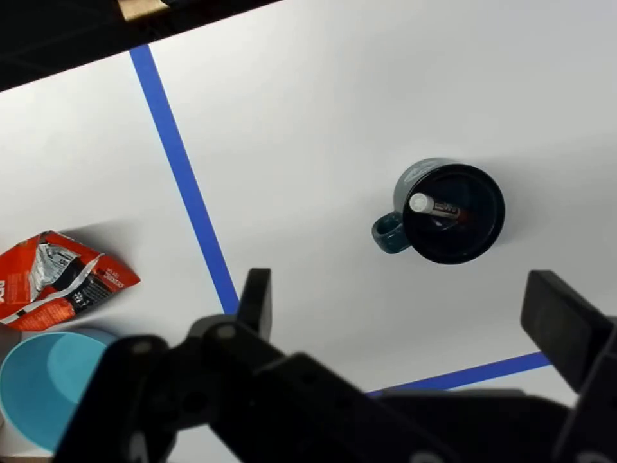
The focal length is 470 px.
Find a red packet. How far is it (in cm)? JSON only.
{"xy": [42, 283], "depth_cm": 52.2}
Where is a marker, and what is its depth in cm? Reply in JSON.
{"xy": [438, 208], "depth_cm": 47.4}
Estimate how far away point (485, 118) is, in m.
0.535
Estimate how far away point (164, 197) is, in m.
0.570
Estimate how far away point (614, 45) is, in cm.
51.1
